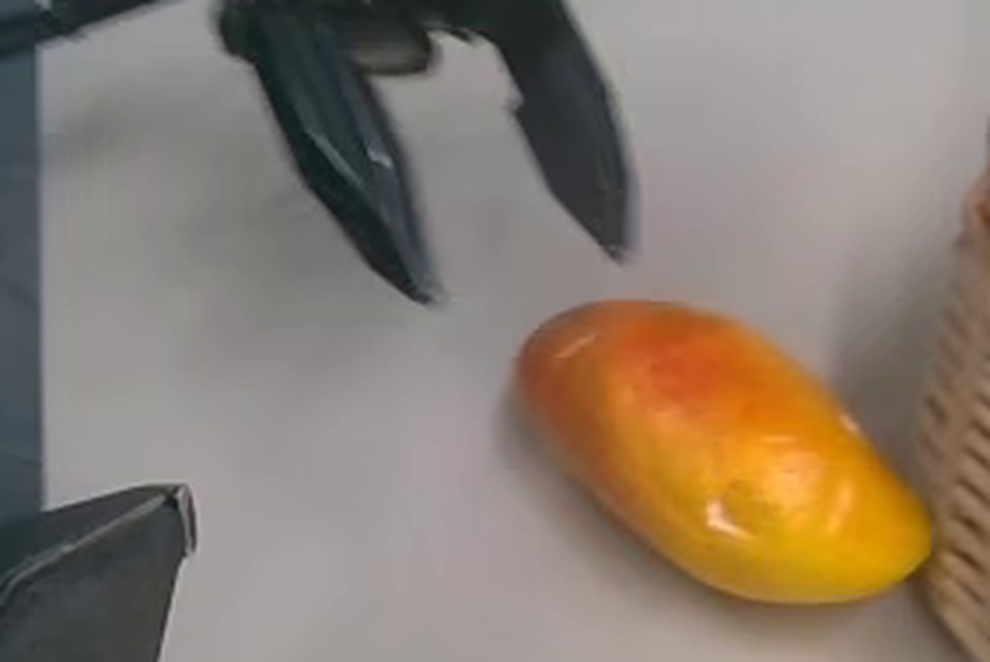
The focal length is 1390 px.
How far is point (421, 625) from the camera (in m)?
0.314
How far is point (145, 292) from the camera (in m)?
0.407
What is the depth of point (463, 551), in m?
0.329
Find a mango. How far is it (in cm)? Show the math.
Position in the image: (690, 429)
Edge pixels: (556, 320), (890, 587)
Size in pixels = √((890 - 556)² + (587 - 320)²) = 428 px
Physical size ≈ 9.9 cm
Depth = focal length × physical size / size in pixels = 1390 × 9.9 / 428 = 32.2 cm
